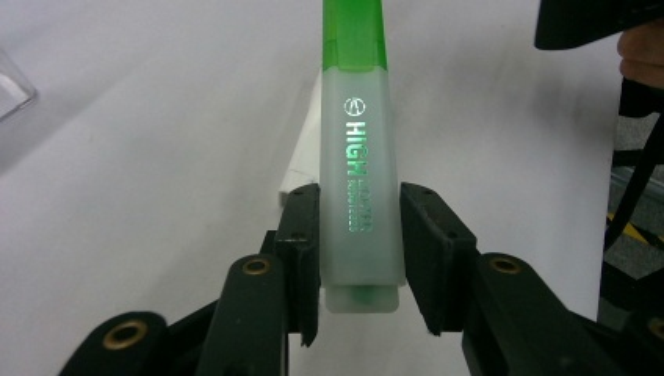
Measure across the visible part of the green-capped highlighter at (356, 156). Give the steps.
Actual size: about 1.9 cm
Endpoints: (322, 157), (394, 155)
Size in the image = sqrt((394 - 322)^2 + (157 - 155)^2) = 72 px
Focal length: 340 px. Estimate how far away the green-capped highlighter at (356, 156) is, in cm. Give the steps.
Distance = focal length * actual size / size in the image = 340 * 1.9 / 72 = 9.0 cm
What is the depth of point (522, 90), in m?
0.245
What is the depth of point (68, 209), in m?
0.154
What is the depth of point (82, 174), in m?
0.163
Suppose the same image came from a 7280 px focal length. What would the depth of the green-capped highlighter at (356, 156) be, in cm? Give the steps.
Distance = focal length * actual size / size in the image = 7280 * 1.9 / 72 = 192.1 cm
